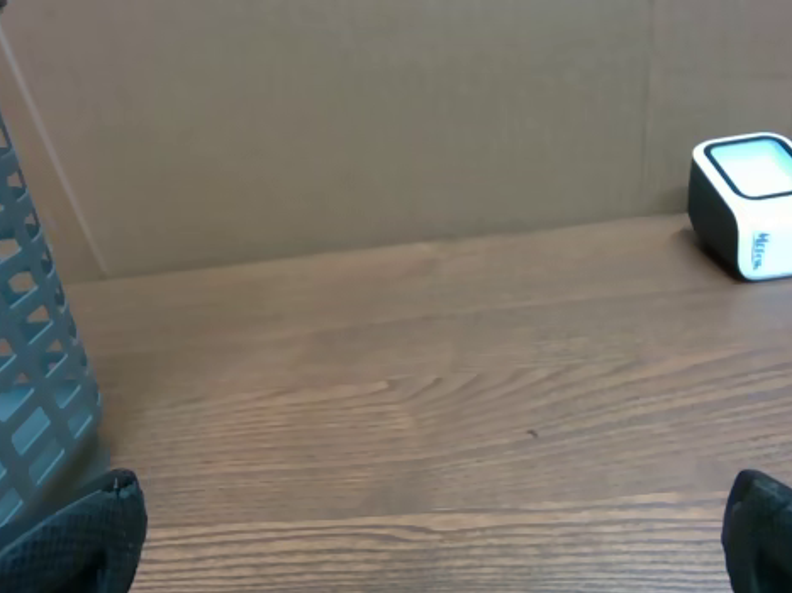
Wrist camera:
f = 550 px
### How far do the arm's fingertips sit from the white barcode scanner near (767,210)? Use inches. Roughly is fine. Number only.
18

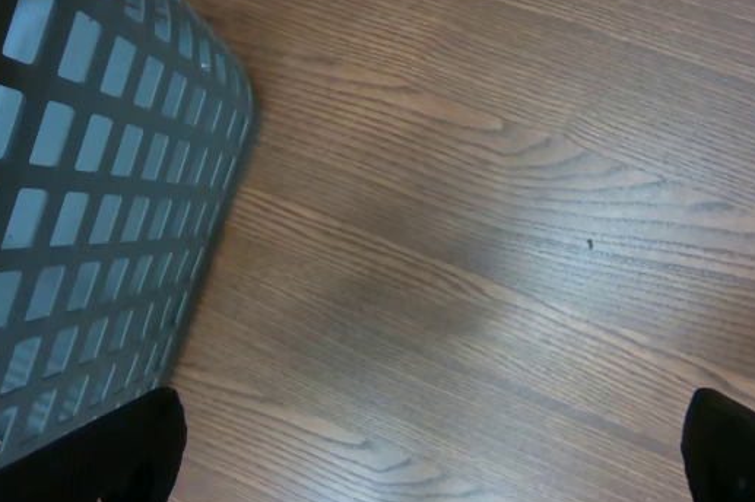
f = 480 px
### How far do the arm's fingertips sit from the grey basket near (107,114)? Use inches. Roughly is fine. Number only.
9

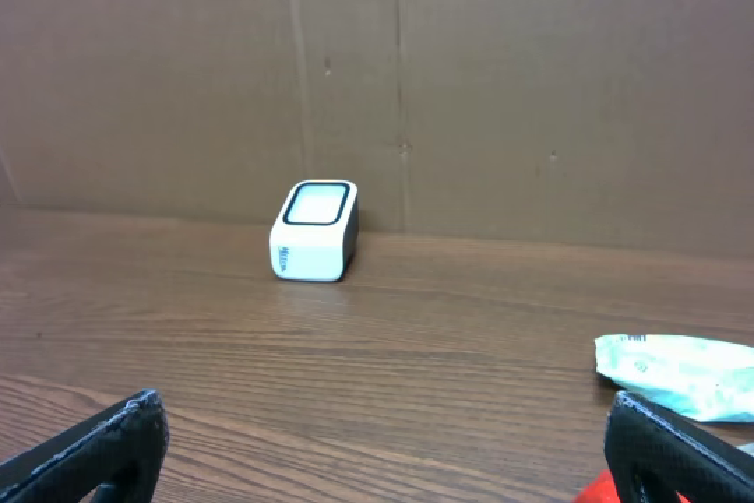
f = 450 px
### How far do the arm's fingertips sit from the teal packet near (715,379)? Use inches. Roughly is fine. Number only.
13

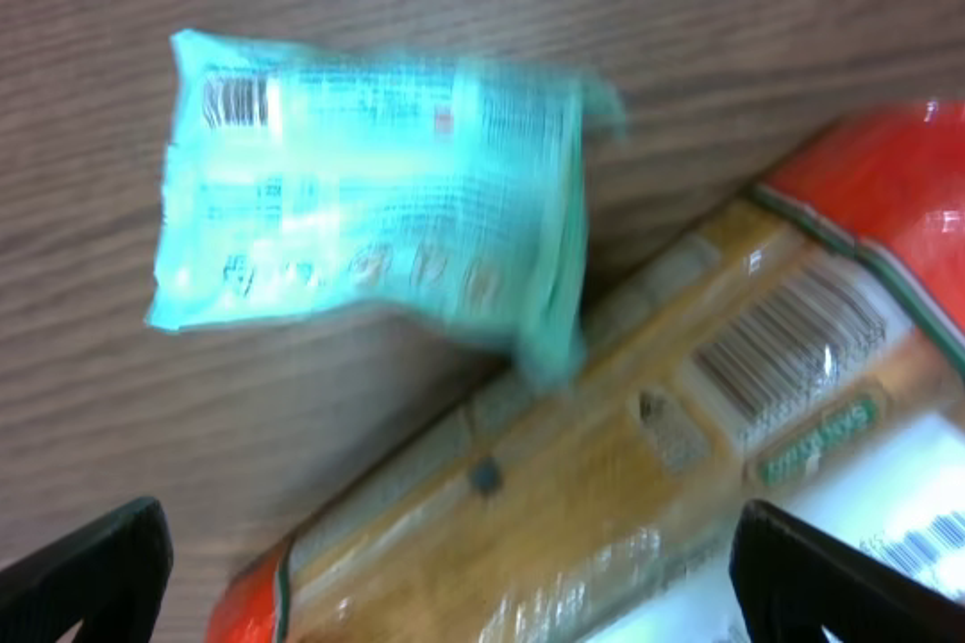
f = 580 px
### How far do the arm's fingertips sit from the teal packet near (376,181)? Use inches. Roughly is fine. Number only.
4

